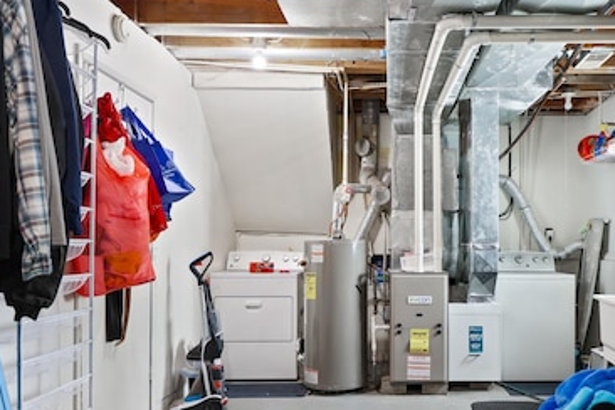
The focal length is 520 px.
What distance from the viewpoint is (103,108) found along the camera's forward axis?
2493 millimetres

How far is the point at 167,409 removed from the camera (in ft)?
11.3

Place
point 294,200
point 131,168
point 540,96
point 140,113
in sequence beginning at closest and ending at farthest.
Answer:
point 131,168 → point 140,113 → point 540,96 → point 294,200

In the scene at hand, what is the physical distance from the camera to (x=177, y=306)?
11.8 ft

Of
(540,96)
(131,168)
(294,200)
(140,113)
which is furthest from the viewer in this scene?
(294,200)

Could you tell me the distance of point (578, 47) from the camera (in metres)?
2.99

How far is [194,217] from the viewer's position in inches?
155

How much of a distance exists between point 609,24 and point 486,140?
5.36 ft

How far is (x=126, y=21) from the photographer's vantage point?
3.03m

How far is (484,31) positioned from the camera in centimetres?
246

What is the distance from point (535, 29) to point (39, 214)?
7.29ft

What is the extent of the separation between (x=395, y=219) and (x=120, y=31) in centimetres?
239

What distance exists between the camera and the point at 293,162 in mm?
4675

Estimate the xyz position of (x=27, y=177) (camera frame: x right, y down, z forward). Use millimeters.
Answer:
(-683, -63, 1425)

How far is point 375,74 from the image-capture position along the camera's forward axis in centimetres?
469

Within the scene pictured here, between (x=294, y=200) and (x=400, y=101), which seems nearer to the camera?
(x=400, y=101)

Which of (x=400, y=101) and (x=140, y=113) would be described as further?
(x=400, y=101)

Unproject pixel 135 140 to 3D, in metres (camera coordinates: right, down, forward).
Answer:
(-0.81, -0.30, 2.69)

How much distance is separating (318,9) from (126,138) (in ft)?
4.35

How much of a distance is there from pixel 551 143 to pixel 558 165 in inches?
9.3

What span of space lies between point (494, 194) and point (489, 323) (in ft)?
3.25

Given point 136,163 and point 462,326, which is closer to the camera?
point 136,163

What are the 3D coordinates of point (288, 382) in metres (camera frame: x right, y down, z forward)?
(-0.14, 1.42, 4.10)
